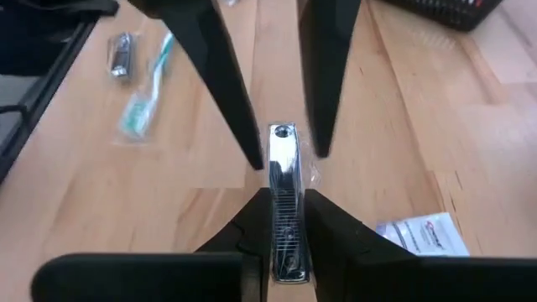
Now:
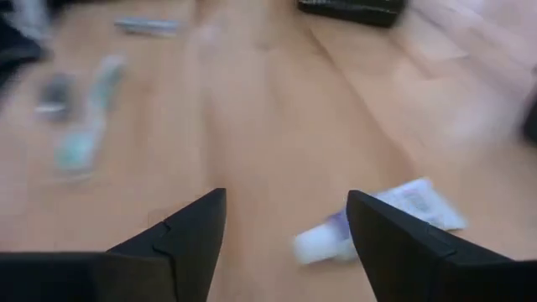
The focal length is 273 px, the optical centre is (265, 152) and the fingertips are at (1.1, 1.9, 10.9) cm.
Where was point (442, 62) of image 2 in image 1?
[510, 85]
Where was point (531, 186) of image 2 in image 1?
out of view
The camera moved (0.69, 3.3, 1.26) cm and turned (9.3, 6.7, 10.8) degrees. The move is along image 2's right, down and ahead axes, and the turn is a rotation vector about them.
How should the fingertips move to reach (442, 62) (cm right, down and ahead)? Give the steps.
Match in image 1: (510, 85)
Lens distortion: small
With the camera's turn undone = (510, 85) rotated by (-9.3, -6.7, -10.8) degrees = (440, 98)
Disparity in y = 98 − 62 = 36 px
Pixels from centre = 98 − 152 = -54 px
Depth = (focal length × move down − pixels from centre × move ahead) / disparity = (273 × 3.3 − (-54) × 1.26) / 36 = (900.9 − (-68.04)) / 36 = 968.94 / 36 = 26.9 cm
Right of the camera ≈ 17.6 cm
Down from the camera ≈ -9.0 cm
Offset = (right, down, depth) − fingertips = (17.6, -9.0, 26.9) − (1.1, 1.9, 10.9) = (16.5, -10.9, 16.0) cm
Between the fingers? no
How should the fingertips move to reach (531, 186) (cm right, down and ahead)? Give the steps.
Match in image 1: out of view, so can't triangulate
Estimated depth ≈ 17.2 cm
Right of the camera ≈ 16.9 cm
Down from the camera ≈ 2.2 cm
Offset = (right, down, depth) − fingertips = (16.9, 2.2, 17.2) − (1.1, 1.9, 10.9) = (15.8, 0.3, 6.3) cm
Between the fingers? no
